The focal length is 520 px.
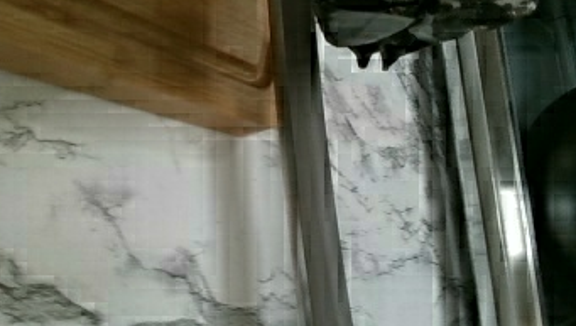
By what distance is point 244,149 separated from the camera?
0.22 m

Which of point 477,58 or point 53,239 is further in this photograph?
point 477,58

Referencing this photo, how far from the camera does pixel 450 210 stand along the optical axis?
34.6cm

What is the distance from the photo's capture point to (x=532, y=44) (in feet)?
1.38

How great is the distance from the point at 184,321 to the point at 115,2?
0.11 m

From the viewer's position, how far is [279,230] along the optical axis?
9.10 inches

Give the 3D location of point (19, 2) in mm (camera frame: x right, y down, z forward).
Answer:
(-75, -45, 144)

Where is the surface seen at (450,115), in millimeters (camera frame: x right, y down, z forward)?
(104, -30, 335)

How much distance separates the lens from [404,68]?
336mm

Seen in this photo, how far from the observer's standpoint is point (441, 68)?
0.36m

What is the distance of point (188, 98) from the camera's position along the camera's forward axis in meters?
0.18

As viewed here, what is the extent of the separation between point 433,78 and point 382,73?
63mm

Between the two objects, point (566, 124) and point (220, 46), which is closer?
point (220, 46)

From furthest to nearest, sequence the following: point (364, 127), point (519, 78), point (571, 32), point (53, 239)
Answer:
point (571, 32) → point (519, 78) → point (364, 127) → point (53, 239)

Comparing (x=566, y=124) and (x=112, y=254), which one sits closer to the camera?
(x=112, y=254)

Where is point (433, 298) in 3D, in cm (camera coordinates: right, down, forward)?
(8.7, 8.1, 31.6)

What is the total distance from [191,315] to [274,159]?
7.7cm

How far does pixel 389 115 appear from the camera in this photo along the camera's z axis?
314 mm

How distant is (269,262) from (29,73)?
0.392 feet

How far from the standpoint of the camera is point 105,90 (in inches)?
6.72

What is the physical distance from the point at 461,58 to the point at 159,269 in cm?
23.3

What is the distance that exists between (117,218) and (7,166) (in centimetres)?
3.8

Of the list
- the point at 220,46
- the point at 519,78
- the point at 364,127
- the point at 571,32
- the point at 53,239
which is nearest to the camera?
the point at 53,239
